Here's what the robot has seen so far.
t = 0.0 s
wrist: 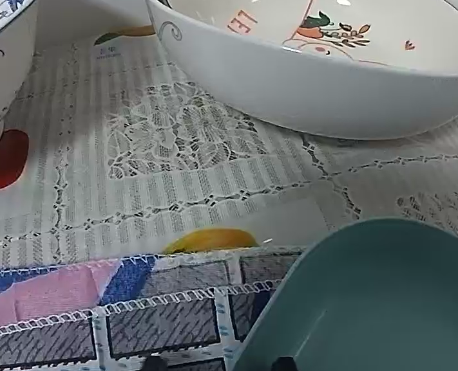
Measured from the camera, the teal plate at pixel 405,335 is 124 mm away.
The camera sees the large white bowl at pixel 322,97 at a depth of 147 mm.
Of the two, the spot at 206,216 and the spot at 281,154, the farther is the spot at 281,154.
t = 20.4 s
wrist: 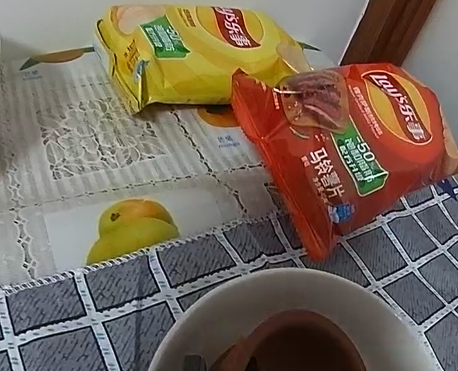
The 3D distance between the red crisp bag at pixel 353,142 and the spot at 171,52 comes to 133 mm.
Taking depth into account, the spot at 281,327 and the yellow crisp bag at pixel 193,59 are 207 mm apart.
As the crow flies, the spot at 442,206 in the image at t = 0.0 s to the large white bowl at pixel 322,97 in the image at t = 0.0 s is 79 mm.
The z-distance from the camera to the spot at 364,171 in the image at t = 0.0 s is 180 mm.
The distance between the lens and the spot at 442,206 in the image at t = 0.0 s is 168 mm.
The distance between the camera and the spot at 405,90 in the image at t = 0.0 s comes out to 137 mm.
